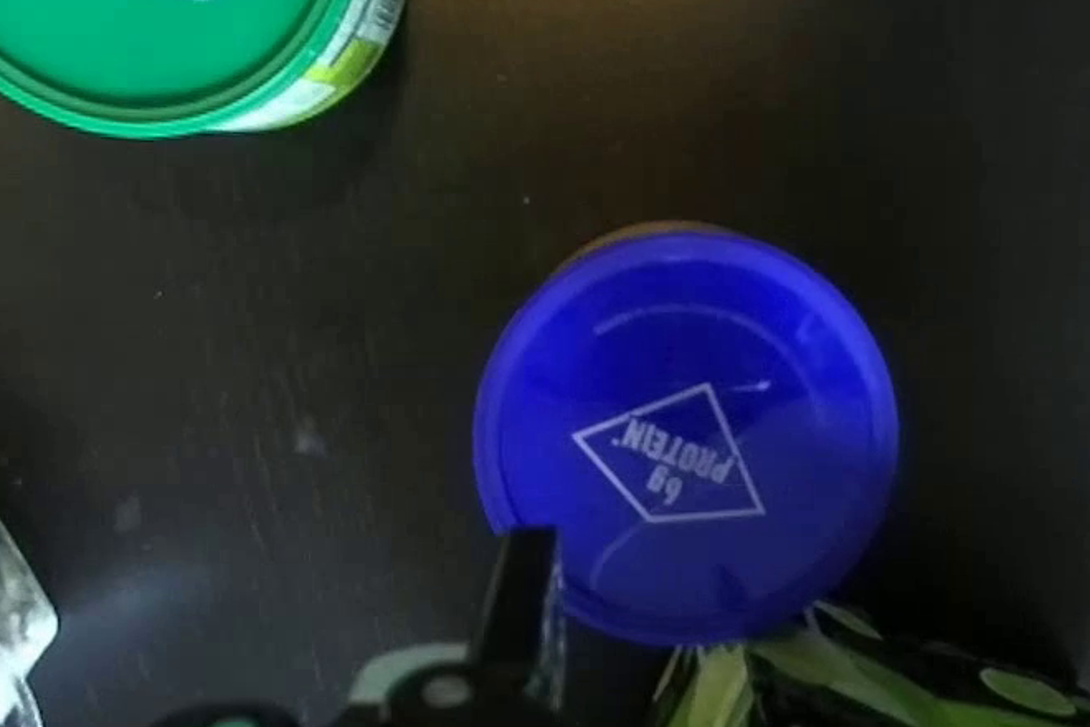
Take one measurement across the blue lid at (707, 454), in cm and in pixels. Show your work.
Physical size ≈ 8.6 cm
Edge pixels: (548, 281), (830, 588)
Size in pixels = √((830 - 548)² + (588 - 281)²) = 417 px
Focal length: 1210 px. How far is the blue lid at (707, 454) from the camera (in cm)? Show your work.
Distance from the camera = focal length × physical size / size in pixels = 1210 × 8.6 / 417 = 25.0 cm
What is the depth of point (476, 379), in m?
0.31
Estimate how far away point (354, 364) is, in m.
0.31
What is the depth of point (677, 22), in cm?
29.3
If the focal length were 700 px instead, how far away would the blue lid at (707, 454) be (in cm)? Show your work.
Distance from the camera = focal length × physical size / size in pixels = 700 × 8.6 / 417 = 14.4 cm
